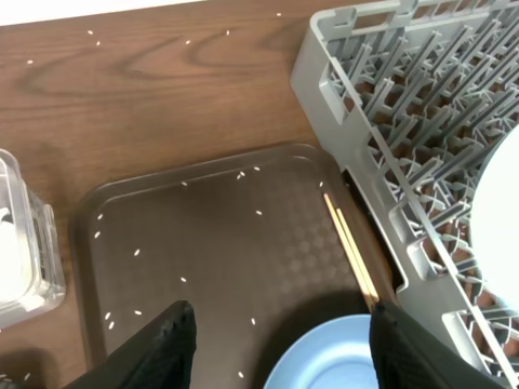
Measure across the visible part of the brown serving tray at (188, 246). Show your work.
Actual size ≈ 30.9 cm
Opposite edges: (80, 308), (373, 243)
Size in the image = √((373 − 80)² + (308 − 243)²) = 300 px
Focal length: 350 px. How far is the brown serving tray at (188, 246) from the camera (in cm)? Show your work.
Depth = focal length × actual size ÷ size in the image = 350 × 30.9 ÷ 300 = 36.0 cm
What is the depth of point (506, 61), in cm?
53.0
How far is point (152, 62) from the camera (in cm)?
46.1
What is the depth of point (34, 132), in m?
0.395
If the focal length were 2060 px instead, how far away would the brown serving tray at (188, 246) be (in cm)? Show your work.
Depth = focal length × actual size ÷ size in the image = 2060 × 30.9 ÷ 300 = 212.2 cm
